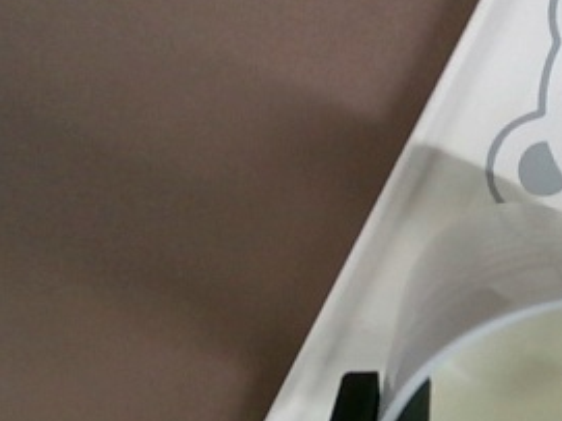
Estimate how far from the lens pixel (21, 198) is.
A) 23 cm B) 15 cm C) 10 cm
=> A
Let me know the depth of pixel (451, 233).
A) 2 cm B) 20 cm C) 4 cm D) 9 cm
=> B
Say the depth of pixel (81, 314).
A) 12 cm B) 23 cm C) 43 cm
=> B
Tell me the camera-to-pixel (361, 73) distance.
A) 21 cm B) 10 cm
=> A
